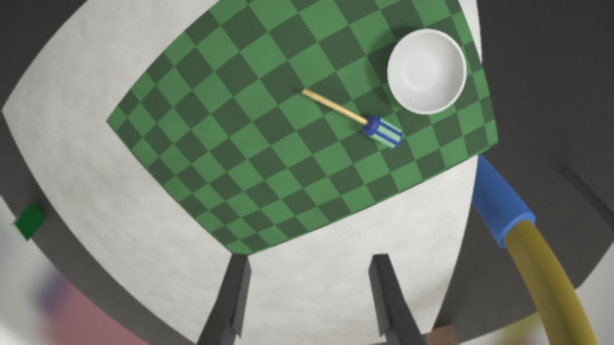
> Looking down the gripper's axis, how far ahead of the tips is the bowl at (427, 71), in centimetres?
17.2 cm.
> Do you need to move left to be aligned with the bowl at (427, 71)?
Nope.
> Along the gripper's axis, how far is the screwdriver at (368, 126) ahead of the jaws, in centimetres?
15.8 cm.
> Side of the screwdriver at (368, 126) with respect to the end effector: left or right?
Right.
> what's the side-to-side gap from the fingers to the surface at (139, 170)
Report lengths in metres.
Left 0.249 m.
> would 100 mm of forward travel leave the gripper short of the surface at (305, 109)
Yep.
